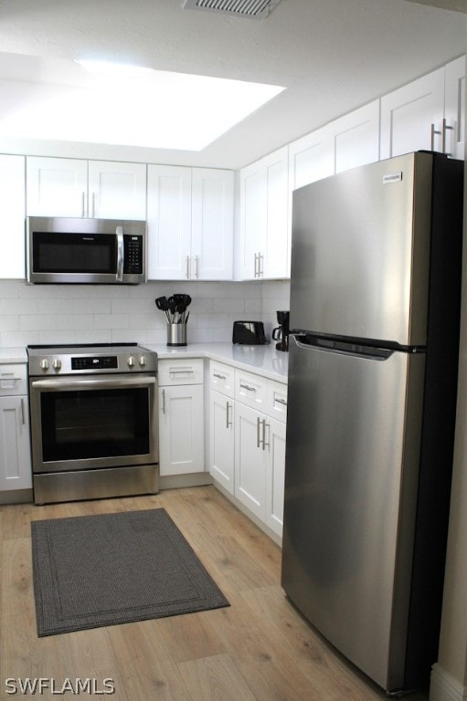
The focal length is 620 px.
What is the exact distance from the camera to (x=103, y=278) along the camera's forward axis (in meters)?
4.16

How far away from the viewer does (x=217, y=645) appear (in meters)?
2.37

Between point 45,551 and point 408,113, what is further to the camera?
point 45,551

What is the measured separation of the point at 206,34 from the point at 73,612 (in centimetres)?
230

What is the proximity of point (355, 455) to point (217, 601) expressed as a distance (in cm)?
105

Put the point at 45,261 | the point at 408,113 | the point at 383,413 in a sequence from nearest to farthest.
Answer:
the point at 383,413, the point at 408,113, the point at 45,261

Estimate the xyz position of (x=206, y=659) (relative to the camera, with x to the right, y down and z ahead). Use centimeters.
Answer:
(-10, 113, 228)

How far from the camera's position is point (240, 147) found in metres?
3.77

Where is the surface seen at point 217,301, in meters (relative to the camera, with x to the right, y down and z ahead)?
(-0.13, -0.38, 4.85)

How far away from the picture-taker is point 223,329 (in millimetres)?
4871

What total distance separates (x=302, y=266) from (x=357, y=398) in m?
0.64

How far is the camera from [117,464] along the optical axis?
4020 mm

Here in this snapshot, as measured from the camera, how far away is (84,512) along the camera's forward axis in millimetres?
3777

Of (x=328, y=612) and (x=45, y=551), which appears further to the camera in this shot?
(x=45, y=551)

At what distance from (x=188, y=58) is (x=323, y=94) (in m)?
0.67

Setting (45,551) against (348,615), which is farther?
(45,551)

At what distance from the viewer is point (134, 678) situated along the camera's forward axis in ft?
7.12

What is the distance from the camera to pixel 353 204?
210 cm

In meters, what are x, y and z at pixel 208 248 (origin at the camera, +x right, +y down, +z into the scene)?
(-0.18, -0.73, 4.49)

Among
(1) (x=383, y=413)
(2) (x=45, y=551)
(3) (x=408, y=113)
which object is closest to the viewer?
(1) (x=383, y=413)

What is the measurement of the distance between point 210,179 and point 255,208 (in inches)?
19.6

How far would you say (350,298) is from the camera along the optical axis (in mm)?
2123

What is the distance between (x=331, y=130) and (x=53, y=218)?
1.90 metres
